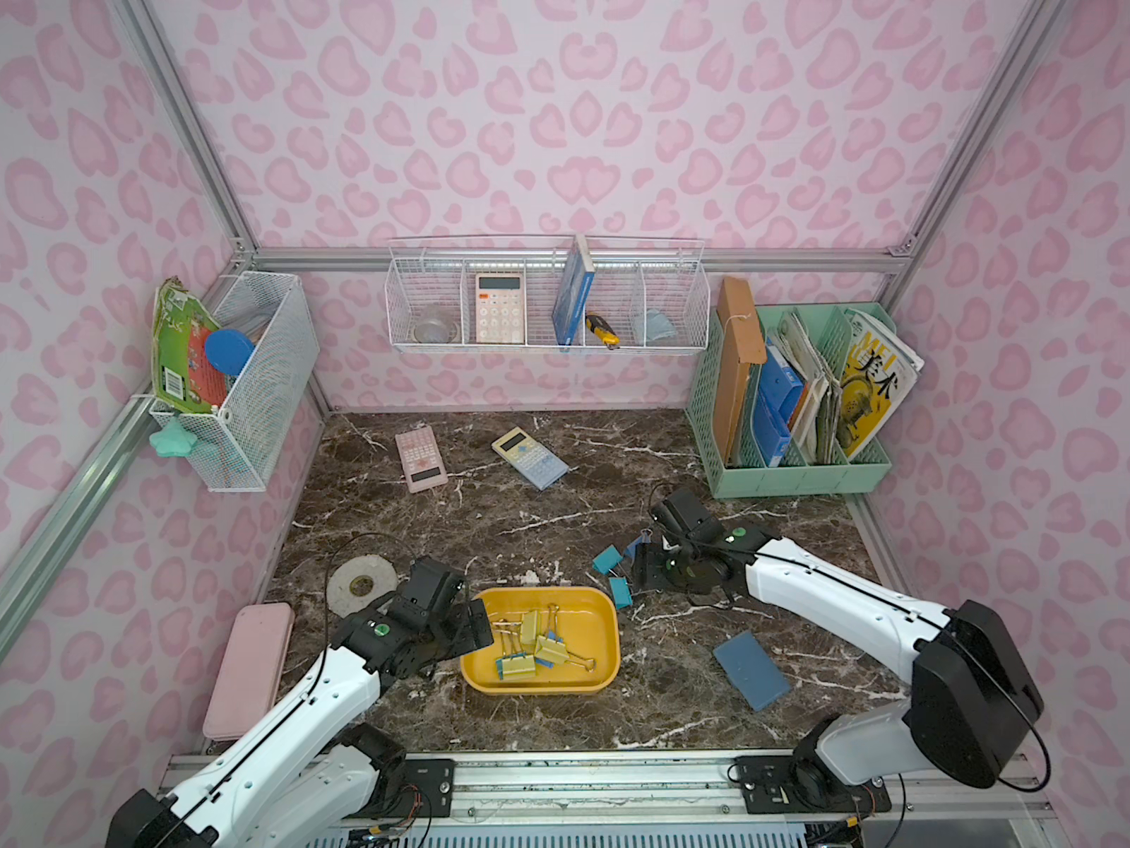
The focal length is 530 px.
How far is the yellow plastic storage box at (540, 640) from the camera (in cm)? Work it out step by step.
Opposite edges: (540, 586), (540, 694)
True span: about 17.3 cm
Span in the image = 694 - 586 = 108 px
Depth = focal length * true span / span in the image = 530 * 17.3 / 108 = 84.9 cm
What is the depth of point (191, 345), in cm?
74.3
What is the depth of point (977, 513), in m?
0.851
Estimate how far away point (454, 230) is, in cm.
95.4
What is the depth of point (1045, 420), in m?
0.744
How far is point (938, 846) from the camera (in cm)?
70.4
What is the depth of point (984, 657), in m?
0.436
